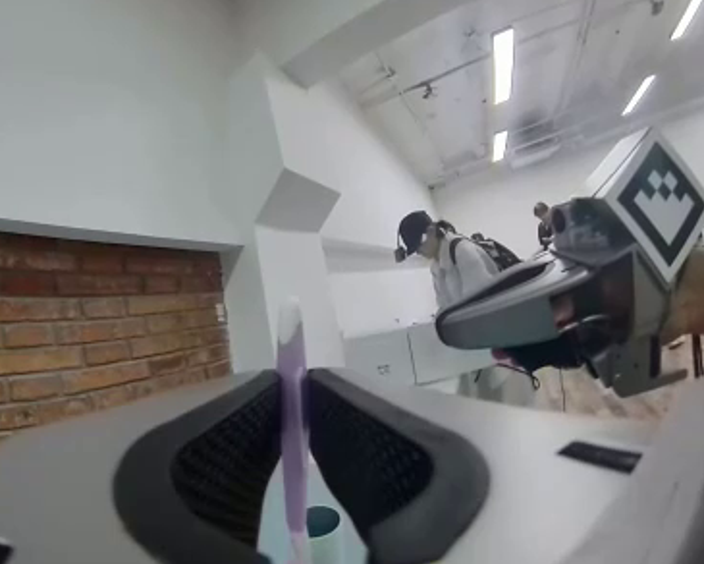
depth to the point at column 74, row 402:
46.1 cm
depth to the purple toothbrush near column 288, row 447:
11.1 cm
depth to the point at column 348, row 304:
173.1 cm
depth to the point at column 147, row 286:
69.0 cm
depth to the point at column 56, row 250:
45.7 cm
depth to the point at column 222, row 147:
85.8 cm
